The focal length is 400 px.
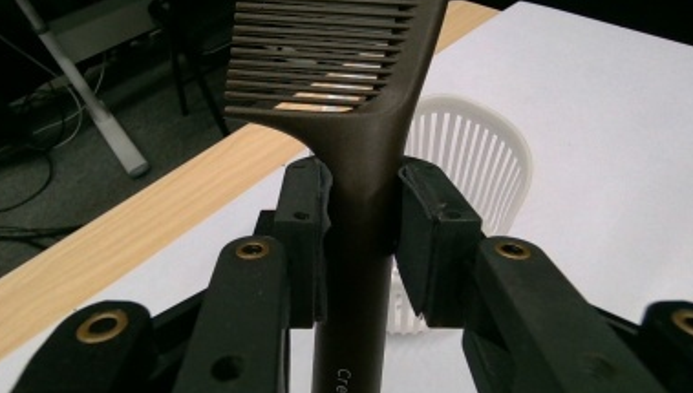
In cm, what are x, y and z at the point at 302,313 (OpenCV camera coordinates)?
(-0.9, 2.4, 8.1)

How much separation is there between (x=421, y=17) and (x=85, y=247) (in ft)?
1.213

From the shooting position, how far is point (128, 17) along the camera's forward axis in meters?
1.351

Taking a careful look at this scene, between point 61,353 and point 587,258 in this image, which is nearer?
point 61,353

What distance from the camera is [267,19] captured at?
3.79 inches

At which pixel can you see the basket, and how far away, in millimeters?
(478,154), 264 millimeters

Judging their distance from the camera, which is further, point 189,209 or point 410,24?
point 189,209

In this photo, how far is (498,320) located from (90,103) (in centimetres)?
167.8

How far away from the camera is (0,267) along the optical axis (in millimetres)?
1124

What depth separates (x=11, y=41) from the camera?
1357mm

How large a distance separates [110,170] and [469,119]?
1404 mm

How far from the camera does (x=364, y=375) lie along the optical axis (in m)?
0.106

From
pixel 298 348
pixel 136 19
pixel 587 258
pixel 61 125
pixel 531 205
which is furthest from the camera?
pixel 61 125

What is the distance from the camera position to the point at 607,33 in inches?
17.77

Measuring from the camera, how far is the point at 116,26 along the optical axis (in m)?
1.339

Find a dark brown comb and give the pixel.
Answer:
(348, 72)

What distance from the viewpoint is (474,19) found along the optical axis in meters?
0.530

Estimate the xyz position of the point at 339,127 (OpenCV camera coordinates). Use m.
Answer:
(-0.002, -0.017, 0.096)

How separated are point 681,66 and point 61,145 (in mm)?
1749
